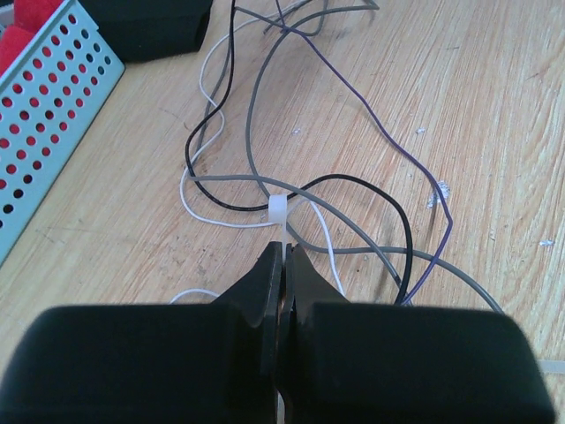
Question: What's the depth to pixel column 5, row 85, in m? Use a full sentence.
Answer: From where the picture was taken, pixel column 5, row 85 is about 0.275m away.

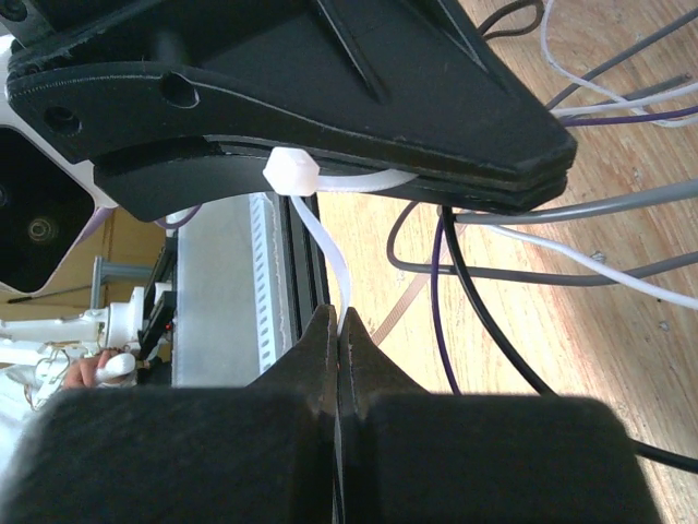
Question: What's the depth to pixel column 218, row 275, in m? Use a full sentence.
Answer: From where the picture was taken, pixel column 218, row 275 is about 0.544m away.

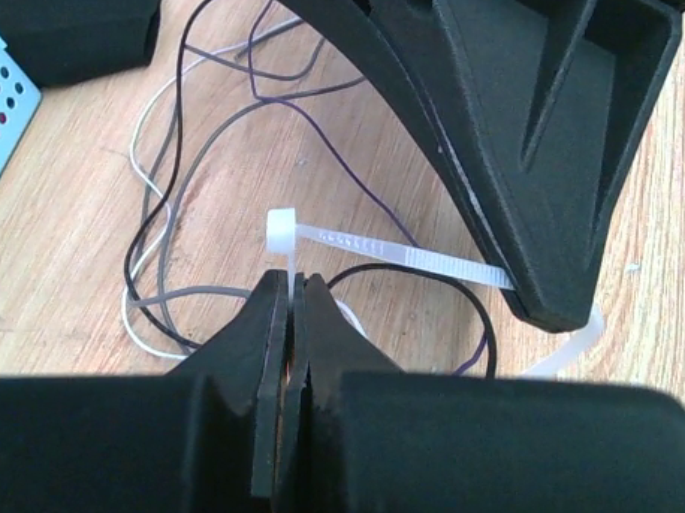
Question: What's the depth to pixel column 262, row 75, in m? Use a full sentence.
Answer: From where the picture was taken, pixel column 262, row 75 is about 0.342m away.

